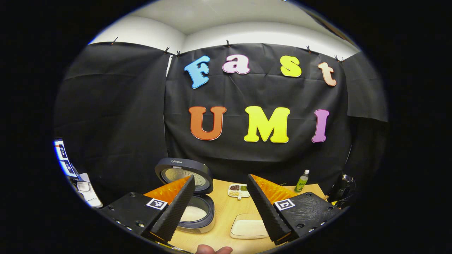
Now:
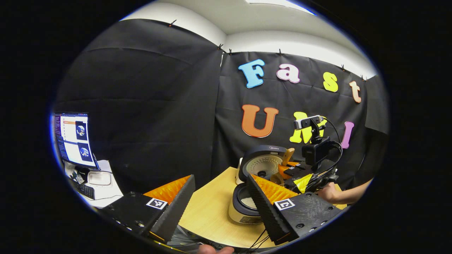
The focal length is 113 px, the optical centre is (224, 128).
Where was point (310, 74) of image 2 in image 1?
[263, 61]
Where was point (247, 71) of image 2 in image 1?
[192, 71]
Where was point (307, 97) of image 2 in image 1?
[260, 88]
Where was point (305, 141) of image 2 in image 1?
[264, 139]
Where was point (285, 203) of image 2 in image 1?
on the gripper
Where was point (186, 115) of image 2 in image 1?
[135, 126]
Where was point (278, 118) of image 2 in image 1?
[227, 116]
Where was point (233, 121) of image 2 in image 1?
[182, 126]
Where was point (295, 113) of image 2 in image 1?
[247, 109]
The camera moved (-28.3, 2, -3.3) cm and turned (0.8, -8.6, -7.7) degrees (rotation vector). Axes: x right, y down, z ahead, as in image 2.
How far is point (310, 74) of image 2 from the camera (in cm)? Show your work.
In image 1: (263, 61)
Lens distortion: too large to triangulate
Estimated depth ≈ 66.9 cm
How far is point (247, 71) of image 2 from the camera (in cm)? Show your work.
In image 1: (192, 71)
Lens distortion: too large to triangulate
Estimated depth ≈ 91.2 cm
